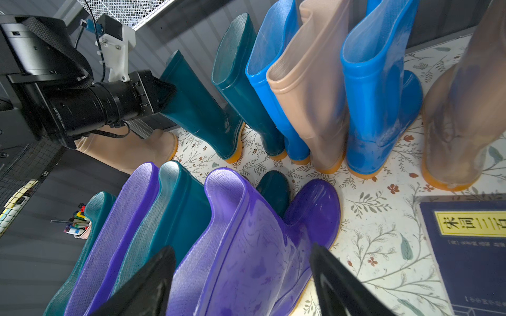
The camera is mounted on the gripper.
Question: Under 4.2 cm from my fingertips to the purple boot @ [259, 218]?
a. Yes
b. No
Answer: b. No

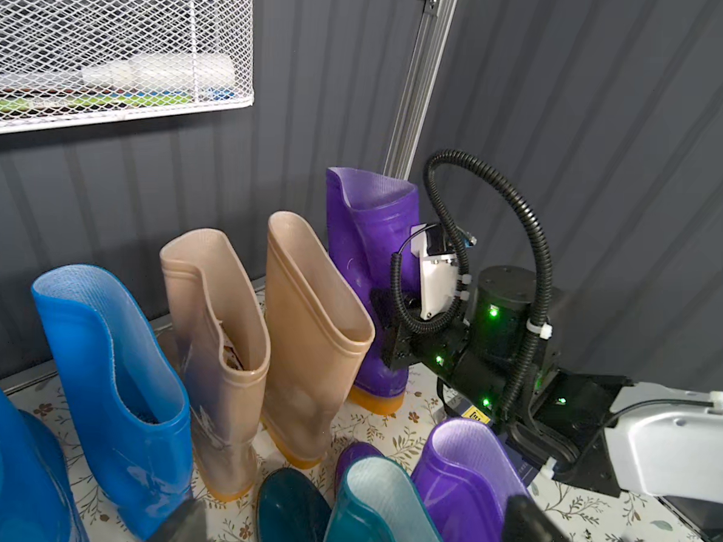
Question: Under 80 cm from my fingertips to the purple boot @ [368, 237]?
a. Yes
b. No
Answer: a. Yes

